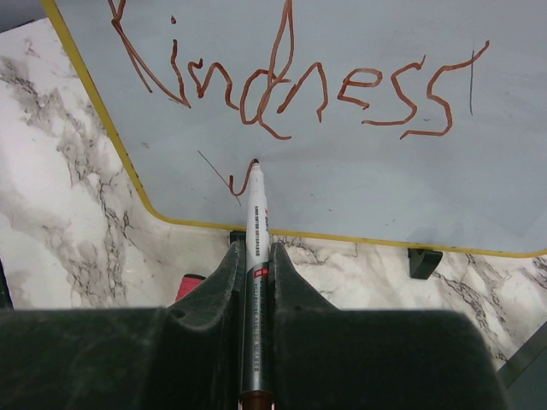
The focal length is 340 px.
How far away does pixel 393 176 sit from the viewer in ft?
0.638

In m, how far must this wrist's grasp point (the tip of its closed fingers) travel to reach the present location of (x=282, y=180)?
0.071

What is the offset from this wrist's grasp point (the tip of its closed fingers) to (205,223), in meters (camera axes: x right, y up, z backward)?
(-0.048, 0.007, -0.106)

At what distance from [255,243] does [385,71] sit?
0.092m

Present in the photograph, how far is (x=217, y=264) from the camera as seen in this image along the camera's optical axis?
0.265 meters

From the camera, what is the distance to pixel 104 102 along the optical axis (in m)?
0.171

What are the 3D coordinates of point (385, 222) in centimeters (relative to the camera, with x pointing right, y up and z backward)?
(7.6, -1.0, -23.3)

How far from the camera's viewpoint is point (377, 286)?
25.9cm

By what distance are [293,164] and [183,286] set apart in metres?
0.119

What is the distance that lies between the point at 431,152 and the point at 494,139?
0.097ft

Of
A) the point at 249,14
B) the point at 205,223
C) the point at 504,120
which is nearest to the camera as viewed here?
the point at 249,14

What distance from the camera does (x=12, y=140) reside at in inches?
12.26

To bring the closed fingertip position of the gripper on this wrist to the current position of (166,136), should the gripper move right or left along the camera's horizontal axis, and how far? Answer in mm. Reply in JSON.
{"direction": "left", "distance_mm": 56}

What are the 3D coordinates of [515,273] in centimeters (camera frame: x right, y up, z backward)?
(19.0, -5.3, -26.2)

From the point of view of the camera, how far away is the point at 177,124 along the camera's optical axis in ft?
0.586

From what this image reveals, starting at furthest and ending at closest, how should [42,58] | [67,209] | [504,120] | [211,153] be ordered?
[42,58] > [67,209] > [211,153] > [504,120]

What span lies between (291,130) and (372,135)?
4.2 cm

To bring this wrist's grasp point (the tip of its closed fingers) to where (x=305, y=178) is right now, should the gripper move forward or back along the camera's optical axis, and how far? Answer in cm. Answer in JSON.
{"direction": "forward", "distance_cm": 5.5}

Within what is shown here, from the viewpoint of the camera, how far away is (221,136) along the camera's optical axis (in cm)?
18.2

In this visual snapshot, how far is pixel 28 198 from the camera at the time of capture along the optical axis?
0.946 ft

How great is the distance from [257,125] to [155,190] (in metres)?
0.096

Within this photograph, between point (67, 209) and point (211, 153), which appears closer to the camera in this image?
point (211, 153)

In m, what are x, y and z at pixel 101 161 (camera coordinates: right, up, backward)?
(-0.159, 0.042, -0.302)

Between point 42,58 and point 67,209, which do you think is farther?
point 42,58

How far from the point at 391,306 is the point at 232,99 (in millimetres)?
190

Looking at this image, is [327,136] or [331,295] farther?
[331,295]

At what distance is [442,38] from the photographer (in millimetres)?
130
